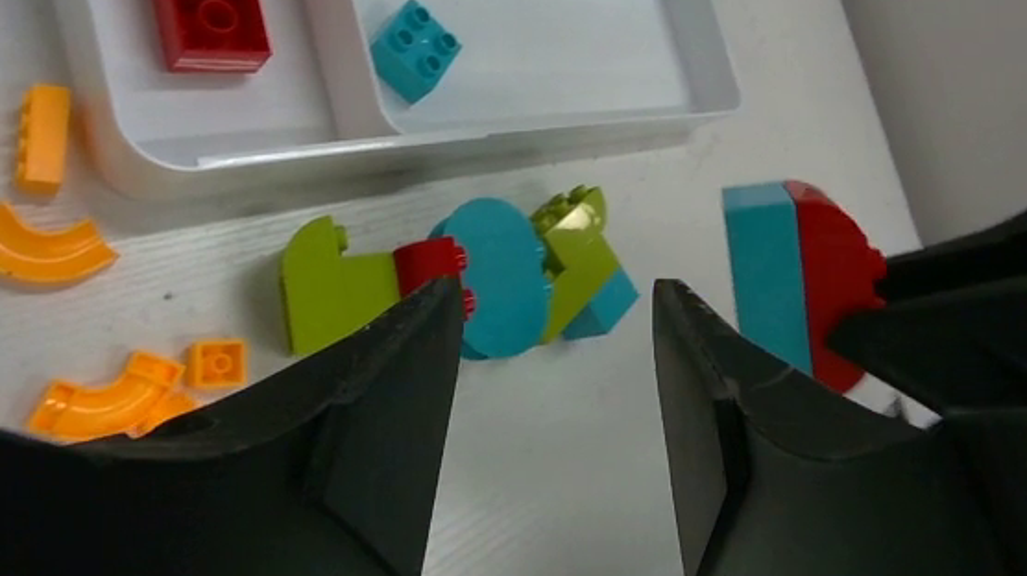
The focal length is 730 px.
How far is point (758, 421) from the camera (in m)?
0.075
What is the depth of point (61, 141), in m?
0.225
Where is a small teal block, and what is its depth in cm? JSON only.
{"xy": [412, 48], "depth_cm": 31.4}
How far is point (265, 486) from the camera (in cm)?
5.9
